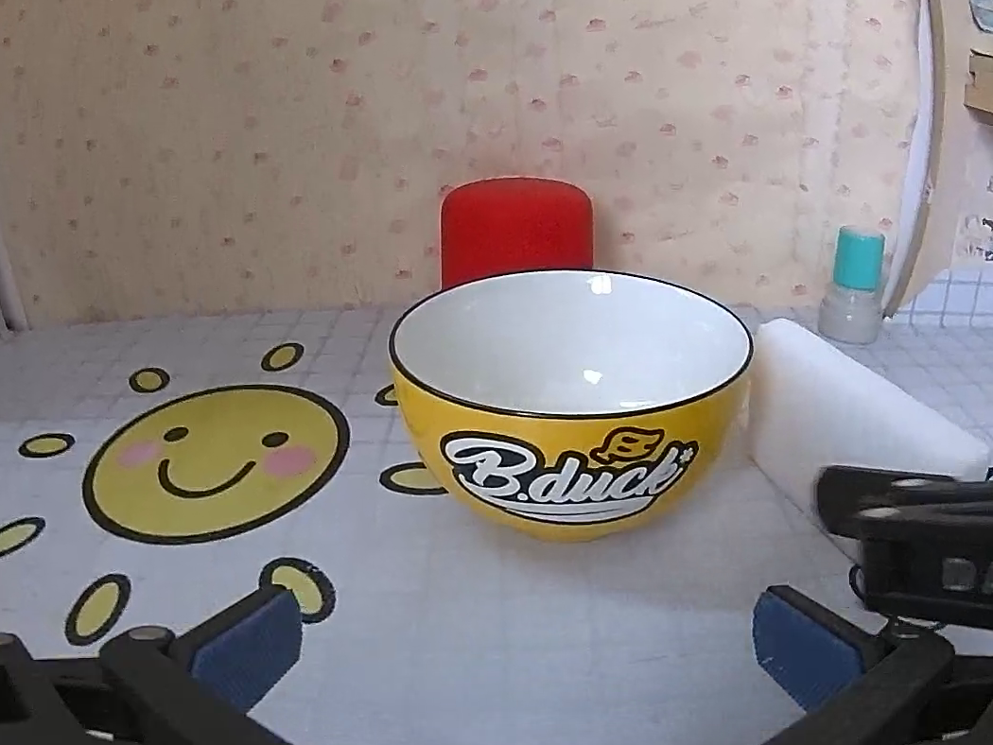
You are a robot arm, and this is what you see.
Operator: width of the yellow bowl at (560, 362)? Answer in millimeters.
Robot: 97 mm
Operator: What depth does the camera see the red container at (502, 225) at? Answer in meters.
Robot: 0.323 m
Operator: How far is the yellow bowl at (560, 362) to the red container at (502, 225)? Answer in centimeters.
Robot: 9.4 cm
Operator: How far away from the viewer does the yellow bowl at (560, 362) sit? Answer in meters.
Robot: 0.265 m
